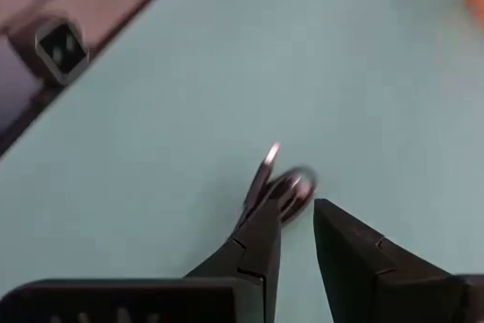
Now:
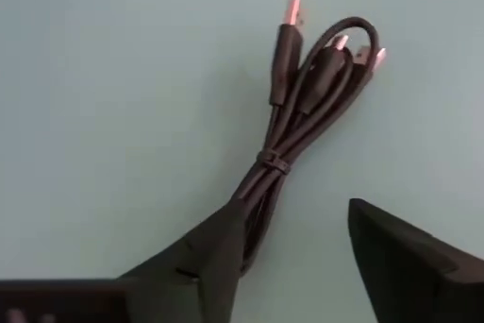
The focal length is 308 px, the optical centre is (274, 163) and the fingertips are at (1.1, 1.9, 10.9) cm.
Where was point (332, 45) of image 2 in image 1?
[292, 175]
